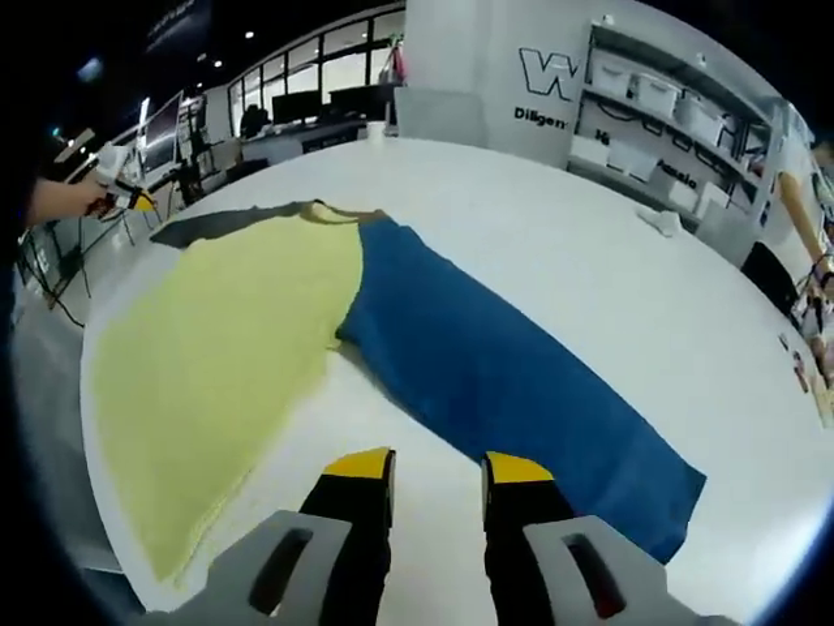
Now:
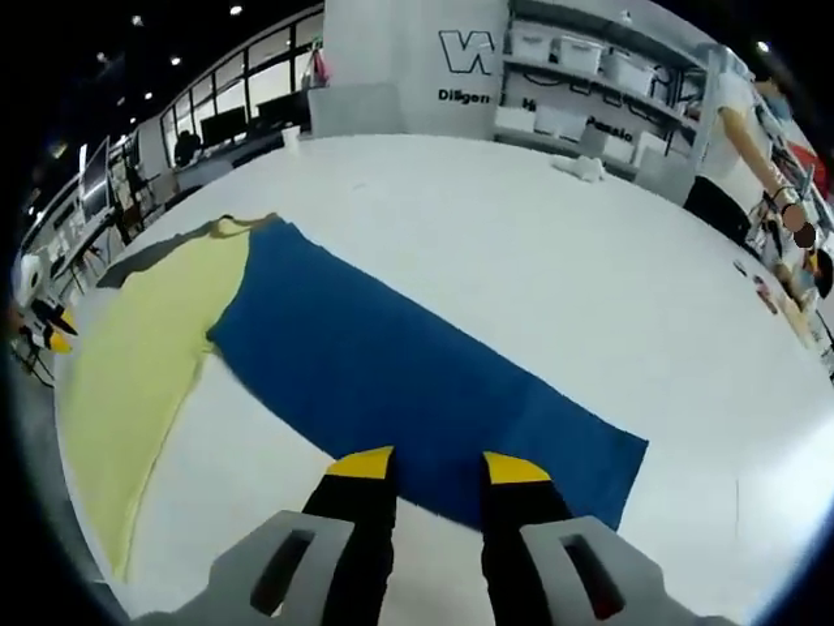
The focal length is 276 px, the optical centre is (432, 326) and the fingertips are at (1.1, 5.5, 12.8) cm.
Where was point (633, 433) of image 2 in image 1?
[695, 468]
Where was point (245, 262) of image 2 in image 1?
[362, 257]
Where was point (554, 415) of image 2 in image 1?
[649, 450]
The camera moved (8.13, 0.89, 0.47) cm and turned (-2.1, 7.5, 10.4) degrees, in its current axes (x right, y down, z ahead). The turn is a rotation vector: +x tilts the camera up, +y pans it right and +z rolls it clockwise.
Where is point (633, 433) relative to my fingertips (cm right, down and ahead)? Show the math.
Same point in image 1: (695, 468)
Lens distortion: too large to triangulate
Estimated depth ~ 13.3 cm
Right of the camera ~ 13.0 cm
Down from the camera ~ 6.9 cm
From the fingertips = (right, down, depth) - fingertips = (13.0, 6.9, 13.3) - (1.1, 5.5, 12.8) = (11.9, 1.4, 0.5) cm
Would the fingertips close on that exact spot? no
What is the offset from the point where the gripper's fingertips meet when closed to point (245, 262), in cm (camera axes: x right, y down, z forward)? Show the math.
Same point in image 1: (362, 257)
Lens distortion: too large to triangulate
Estimated depth ~ 24.0 cm
Right of the camera ~ -19.9 cm
Down from the camera ~ -6.8 cm
From the fingertips = (right, down, depth) - fingertips = (-19.9, -6.8, 24.0) - (1.1, 5.5, 12.8) = (-21.0, -12.3, 11.2) cm
Would the fingertips close on that exact spot? no
